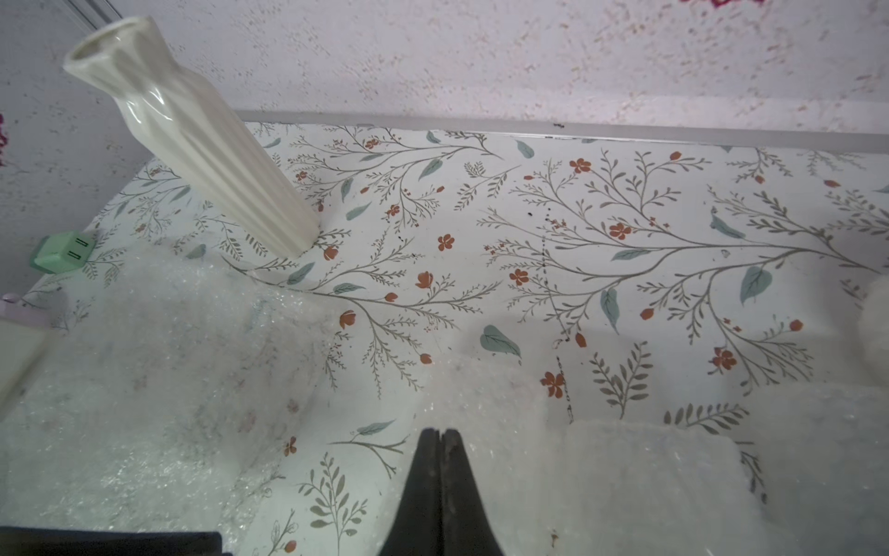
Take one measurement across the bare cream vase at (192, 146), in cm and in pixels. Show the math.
True size ≈ 5.8 cm
Opposite edges: (171, 169), (230, 107)
Size in pixels = √((230 − 171)² + (169 − 107)²) = 86 px
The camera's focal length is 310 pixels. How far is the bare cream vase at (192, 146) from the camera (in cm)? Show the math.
Distance from the camera = focal length × true size ÷ size in pixels = 310 × 5.8 ÷ 86 = 20.9 cm
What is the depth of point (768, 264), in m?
0.224
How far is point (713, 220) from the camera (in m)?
0.248
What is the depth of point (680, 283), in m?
0.230
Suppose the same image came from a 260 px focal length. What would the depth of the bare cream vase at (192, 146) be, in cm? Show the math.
Distance from the camera = focal length × true size ÷ size in pixels = 260 × 5.8 ÷ 86 = 17.5 cm
